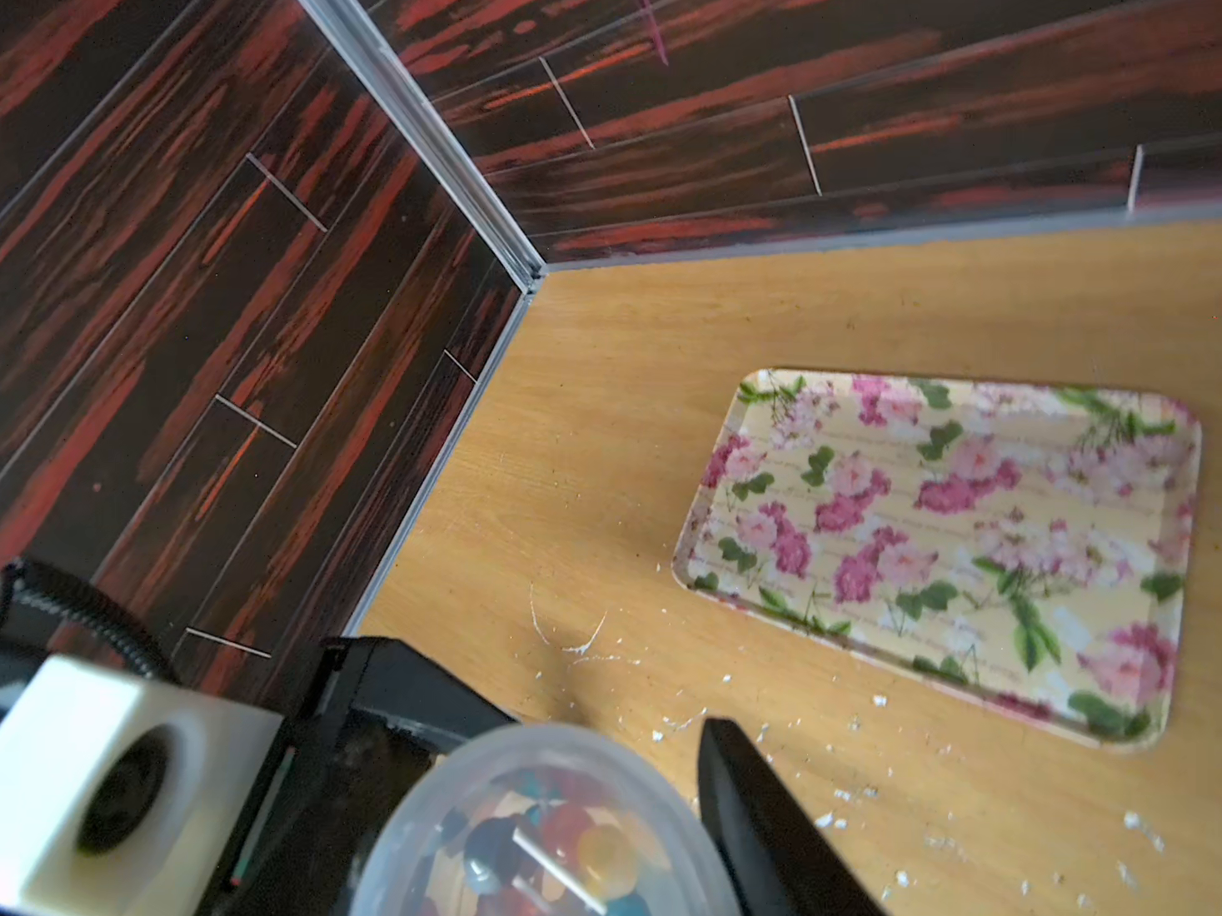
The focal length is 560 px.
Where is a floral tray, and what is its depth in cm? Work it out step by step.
Position in the image: (957, 527)
Opposite edges: (917, 676), (951, 380)
Size in the image = √((951 - 917)² + (676 - 380)²) = 298 px
True size ≈ 21.2 cm
Distance from the camera = focal length · true size / size in the image = 560 · 21.2 / 298 = 39.8 cm
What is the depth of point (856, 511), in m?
0.436
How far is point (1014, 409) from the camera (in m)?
0.408
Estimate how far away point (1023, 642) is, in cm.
34.6
